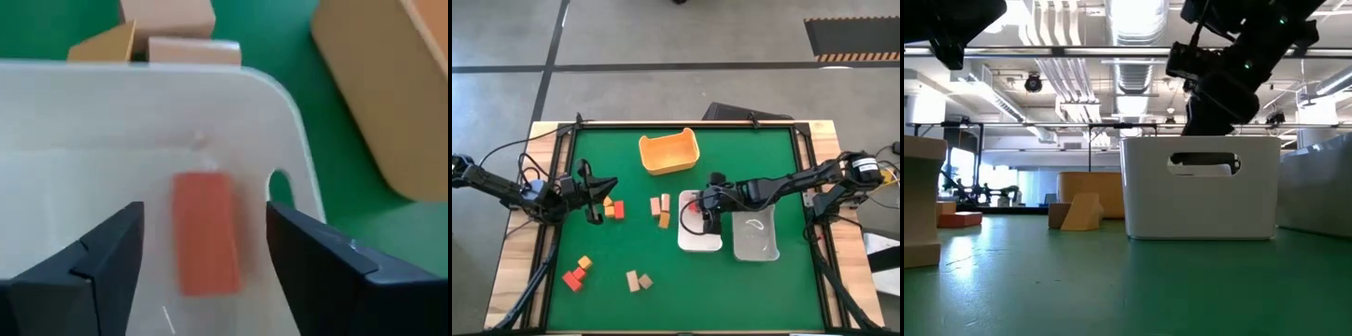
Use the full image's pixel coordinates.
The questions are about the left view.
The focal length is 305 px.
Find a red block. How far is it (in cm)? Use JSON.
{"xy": [206, 233], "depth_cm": 15.3}
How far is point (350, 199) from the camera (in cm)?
21.3
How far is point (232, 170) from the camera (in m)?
0.173
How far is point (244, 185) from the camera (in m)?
0.164
